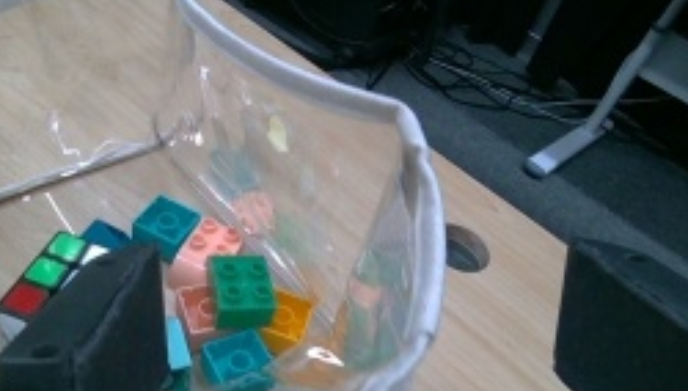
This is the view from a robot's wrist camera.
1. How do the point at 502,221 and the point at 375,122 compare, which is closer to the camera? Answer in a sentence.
Of the point at 502,221 and the point at 375,122, the lower depth value goes to the point at 375,122.
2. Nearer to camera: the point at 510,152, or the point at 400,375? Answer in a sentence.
For the point at 510,152 versus the point at 400,375, closer to the camera is the point at 400,375.
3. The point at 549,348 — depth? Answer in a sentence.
The depth of the point at 549,348 is 41.5 cm.
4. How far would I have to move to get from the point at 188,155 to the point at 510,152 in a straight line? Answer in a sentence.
Going straight from the point at 188,155 to the point at 510,152 covers 153.2 cm.
